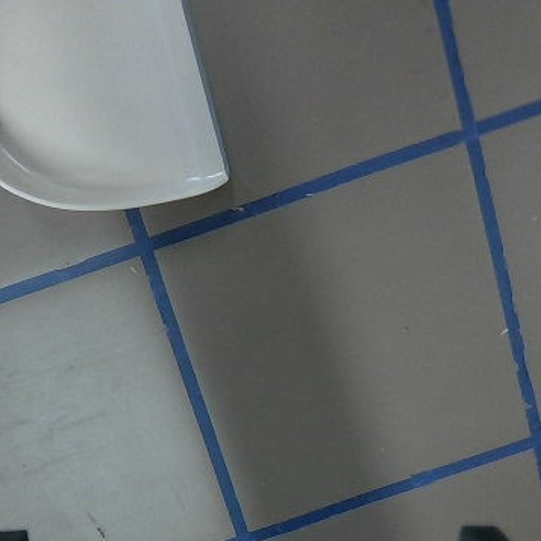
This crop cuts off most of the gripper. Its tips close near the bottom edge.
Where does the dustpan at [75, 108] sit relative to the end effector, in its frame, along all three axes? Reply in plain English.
Should be 3.8 inches to the left, 5.5 inches up and 13.6 inches forward.
